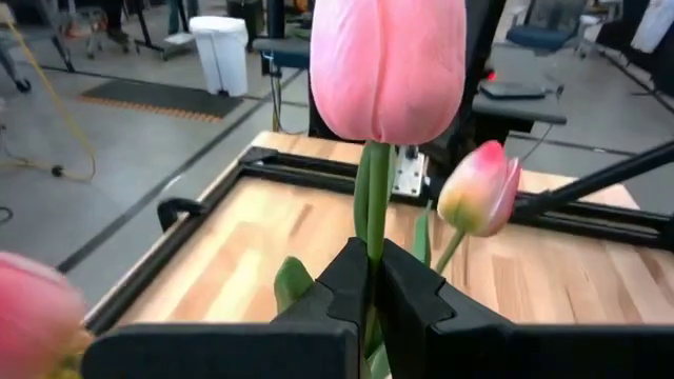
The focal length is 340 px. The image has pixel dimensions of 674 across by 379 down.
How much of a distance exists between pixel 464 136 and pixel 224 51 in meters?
2.843

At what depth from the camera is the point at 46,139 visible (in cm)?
239.1

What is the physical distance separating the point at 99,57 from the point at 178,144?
244.6cm

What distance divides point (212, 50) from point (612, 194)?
2.995 metres

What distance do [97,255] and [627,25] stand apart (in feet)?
18.948

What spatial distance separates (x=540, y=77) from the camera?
37.52 inches

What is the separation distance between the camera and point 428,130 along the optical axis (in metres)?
0.083

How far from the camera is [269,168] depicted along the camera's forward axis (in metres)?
0.645

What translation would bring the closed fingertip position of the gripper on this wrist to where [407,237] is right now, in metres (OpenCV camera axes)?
(0.094, 0.051, 0.423)

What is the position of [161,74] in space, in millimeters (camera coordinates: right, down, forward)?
(-1824, -1212, 3462)

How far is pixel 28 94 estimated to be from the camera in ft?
9.794

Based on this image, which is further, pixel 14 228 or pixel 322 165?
pixel 14 228

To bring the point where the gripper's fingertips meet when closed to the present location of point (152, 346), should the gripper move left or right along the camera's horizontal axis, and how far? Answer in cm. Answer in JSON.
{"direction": "left", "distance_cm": 2.9}

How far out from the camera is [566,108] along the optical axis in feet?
10.219

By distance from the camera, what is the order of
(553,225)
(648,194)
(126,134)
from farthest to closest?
(126,134) > (648,194) > (553,225)

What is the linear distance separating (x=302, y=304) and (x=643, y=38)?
5326mm

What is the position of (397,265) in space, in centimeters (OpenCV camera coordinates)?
(1.4, 1.8, 8.3)

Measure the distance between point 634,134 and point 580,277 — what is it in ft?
10.210

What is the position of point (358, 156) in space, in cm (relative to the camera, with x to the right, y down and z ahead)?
(3.8, -7.5, 70.5)

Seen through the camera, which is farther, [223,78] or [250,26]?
[250,26]

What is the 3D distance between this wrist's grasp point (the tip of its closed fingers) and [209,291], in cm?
39.3

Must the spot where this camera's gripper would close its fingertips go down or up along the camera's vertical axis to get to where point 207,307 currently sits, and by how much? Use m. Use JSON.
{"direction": "down", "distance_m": 0.124}

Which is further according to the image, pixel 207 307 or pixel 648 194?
pixel 648 194

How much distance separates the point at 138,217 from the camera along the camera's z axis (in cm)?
178.5

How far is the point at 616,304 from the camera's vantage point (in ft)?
1.449

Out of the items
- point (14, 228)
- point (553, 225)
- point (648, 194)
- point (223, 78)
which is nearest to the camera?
point (553, 225)

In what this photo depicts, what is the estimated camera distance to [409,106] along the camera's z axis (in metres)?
0.079
